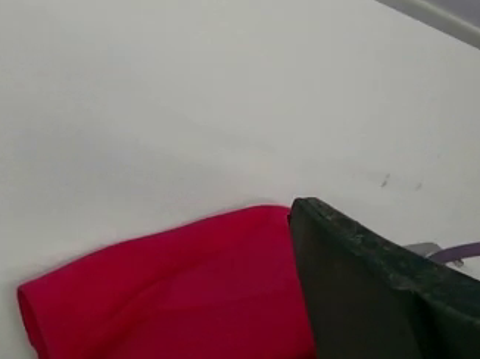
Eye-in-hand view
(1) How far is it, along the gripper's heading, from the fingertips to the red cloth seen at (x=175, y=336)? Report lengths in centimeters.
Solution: That'd be 5.8 centimetres.
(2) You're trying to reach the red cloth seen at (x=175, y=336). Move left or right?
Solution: Going by the photo, right.
